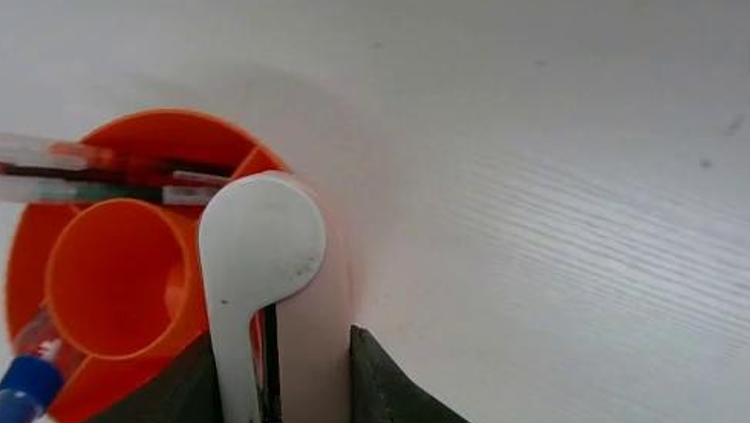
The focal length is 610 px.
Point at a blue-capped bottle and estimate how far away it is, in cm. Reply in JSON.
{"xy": [43, 363], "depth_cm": 24.9}
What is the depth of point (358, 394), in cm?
12.2
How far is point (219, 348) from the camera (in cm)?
12.6
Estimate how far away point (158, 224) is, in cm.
27.0
